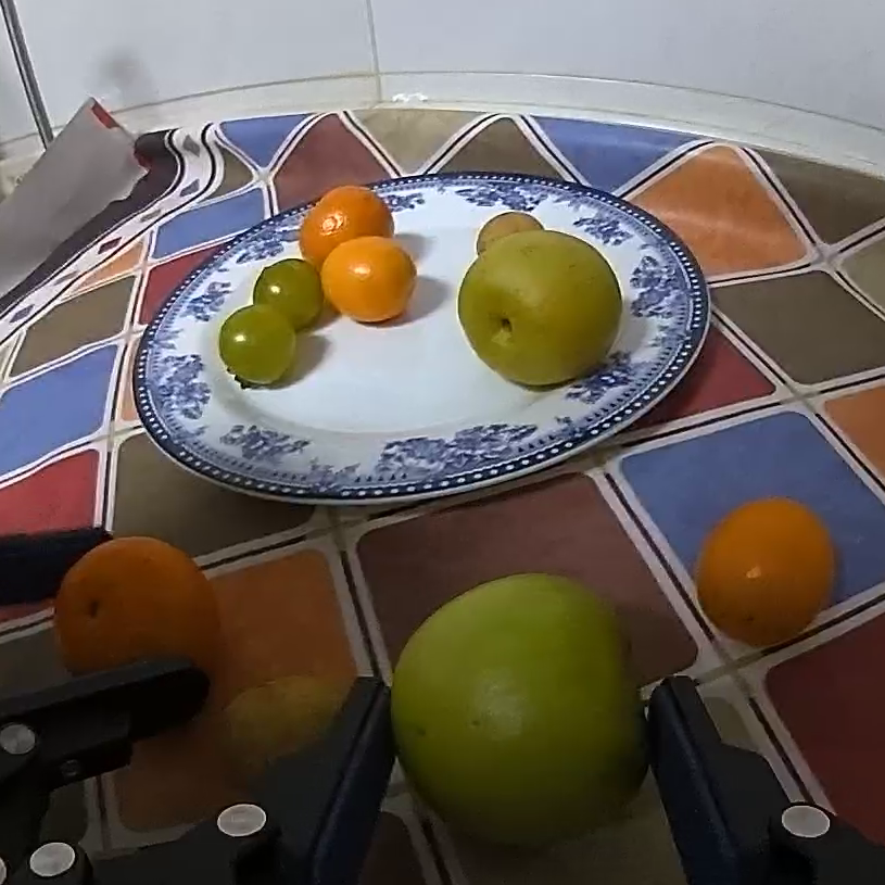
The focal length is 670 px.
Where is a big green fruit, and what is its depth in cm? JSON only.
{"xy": [515, 698], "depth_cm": 9.9}
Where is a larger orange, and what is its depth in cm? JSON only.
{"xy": [135, 596], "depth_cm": 12.7}
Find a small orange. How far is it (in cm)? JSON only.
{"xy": [762, 571], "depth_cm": 13.8}
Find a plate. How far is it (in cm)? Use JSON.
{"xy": [394, 409], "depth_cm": 20.8}
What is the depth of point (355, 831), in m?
0.087
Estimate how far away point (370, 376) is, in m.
0.221
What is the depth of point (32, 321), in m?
0.285
